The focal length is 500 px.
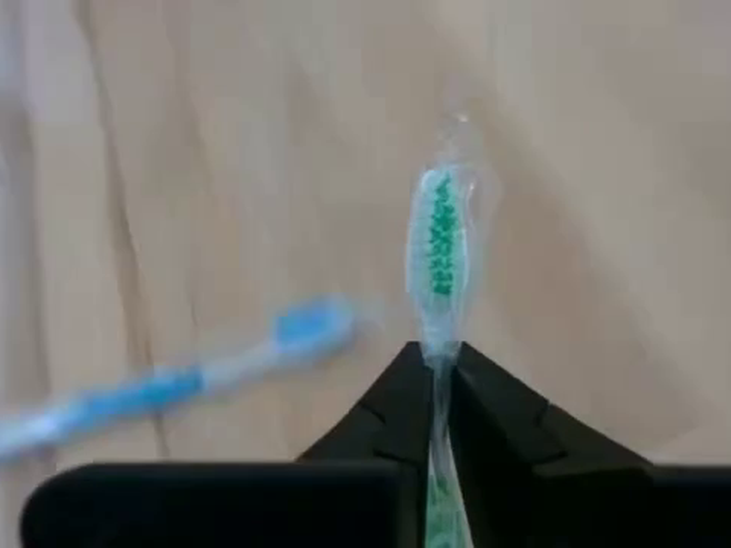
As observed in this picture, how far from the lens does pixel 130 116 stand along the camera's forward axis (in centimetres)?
27.0

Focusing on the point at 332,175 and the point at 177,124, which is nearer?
the point at 332,175

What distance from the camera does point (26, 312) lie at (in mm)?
233

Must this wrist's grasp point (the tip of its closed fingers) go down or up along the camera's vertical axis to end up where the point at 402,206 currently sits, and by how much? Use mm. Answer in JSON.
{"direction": "up", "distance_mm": 48}

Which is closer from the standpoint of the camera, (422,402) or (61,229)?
(422,402)

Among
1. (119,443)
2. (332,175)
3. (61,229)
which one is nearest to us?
(119,443)

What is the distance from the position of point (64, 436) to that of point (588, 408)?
0.20m

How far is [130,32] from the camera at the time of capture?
0.30 meters

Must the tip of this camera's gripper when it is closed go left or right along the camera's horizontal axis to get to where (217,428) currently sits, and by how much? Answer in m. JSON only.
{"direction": "left", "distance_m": 0.073}

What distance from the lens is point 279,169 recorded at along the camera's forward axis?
234 mm

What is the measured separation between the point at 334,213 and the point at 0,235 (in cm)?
17.6

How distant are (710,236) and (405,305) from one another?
11.8 centimetres

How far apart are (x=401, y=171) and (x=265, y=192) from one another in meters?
0.06

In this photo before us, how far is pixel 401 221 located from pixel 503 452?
15.1cm

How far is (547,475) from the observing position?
53mm

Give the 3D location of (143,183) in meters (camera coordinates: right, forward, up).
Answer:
(-0.110, 0.249, 0.045)

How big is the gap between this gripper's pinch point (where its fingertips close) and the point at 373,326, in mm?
86

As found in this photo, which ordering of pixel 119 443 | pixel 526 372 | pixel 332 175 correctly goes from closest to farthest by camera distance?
pixel 526 372 → pixel 119 443 → pixel 332 175

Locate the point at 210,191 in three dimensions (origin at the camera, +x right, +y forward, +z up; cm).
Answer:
(-7.3, 23.8, 3.9)

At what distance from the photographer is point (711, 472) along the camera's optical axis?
0.109ft

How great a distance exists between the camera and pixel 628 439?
0.16m

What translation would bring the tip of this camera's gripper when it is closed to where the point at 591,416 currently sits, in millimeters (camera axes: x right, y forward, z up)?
(62, 55, -30)

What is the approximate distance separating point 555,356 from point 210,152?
0.608 feet

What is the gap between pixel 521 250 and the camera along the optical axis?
0.19 m

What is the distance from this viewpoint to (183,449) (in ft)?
0.63

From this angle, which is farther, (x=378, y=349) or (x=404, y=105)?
(x=404, y=105)

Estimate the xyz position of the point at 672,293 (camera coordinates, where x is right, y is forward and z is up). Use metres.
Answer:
(0.112, 0.173, -0.007)
